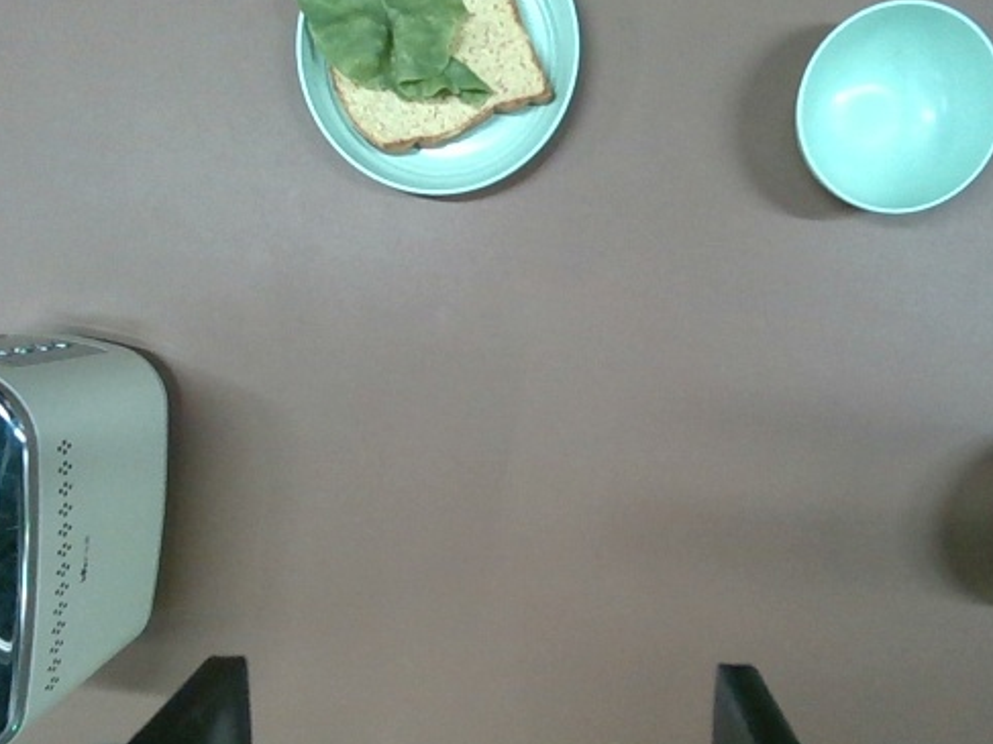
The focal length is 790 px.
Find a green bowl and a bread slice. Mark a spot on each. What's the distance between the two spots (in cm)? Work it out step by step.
Green bowl: pixel (904, 88), depth ≈ 54.9 cm
Bread slice: pixel (492, 41), depth ≈ 54.7 cm
Offset in the image plane ≈ 29.0 cm
Depth offset = 54.9 - 54.7 = 0.2 cm
Distance = sqrt(offset in the image plane^2 + depth offset^2) = sqrt(29.0^2 + 0.2^2) = 29.0 cm
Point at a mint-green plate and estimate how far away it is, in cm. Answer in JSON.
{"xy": [500, 160], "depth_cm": 56.9}
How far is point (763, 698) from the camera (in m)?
0.135
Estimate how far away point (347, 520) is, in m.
0.630
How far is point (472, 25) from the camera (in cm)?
54.5
